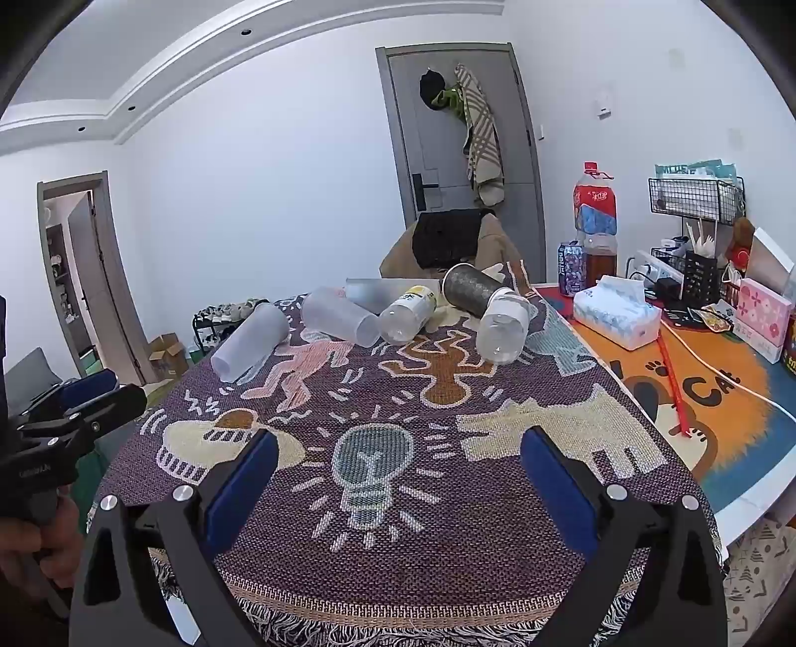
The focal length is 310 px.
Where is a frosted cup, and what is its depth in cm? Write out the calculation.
Pixel: (330, 313)
Endpoints: (335, 337), (347, 299)
Size in the image = √((347 − 335)² + (337 − 299)²) = 40 px
Real size ≈ 6.8 cm
Depth = focal length × real size ÷ size in the image = 310 × 6.8 ÷ 40 = 52.7 cm
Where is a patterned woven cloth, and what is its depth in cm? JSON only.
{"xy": [399, 519], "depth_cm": 20.7}
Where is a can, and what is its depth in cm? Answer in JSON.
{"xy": [570, 252], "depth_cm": 53.0}
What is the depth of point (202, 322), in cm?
192.5
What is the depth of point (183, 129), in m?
1.489
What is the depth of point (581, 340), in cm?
39.7
